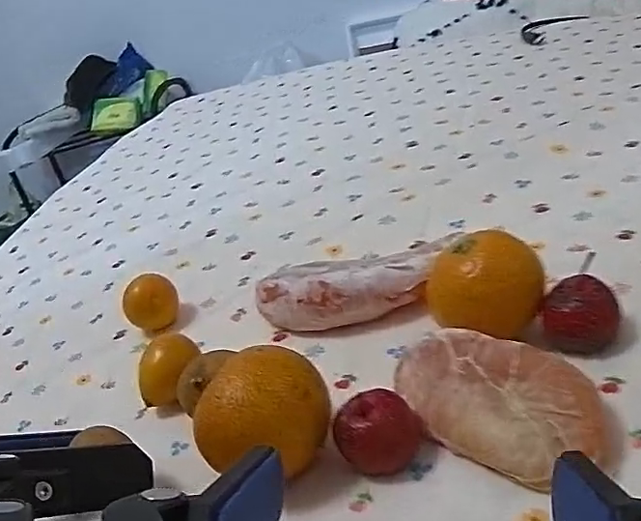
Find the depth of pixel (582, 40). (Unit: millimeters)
510
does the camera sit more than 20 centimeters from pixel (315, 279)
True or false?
True.
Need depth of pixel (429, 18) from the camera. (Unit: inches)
39.0
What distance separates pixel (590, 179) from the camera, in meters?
0.314
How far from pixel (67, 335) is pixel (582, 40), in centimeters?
41.9
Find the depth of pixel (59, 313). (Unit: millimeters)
368
